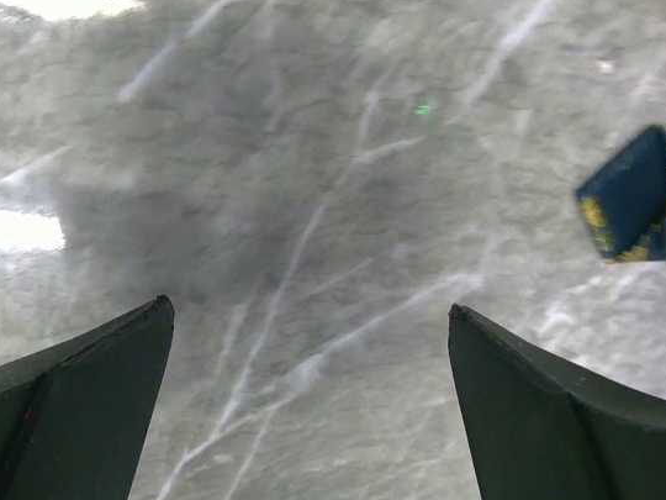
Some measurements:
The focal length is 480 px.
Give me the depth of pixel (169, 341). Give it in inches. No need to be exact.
6 inches.

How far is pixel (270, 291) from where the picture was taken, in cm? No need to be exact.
19 centimeters.

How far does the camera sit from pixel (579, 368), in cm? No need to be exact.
10 centimeters.

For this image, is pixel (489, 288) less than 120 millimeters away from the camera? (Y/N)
N.

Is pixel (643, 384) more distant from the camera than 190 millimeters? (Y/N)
Y.

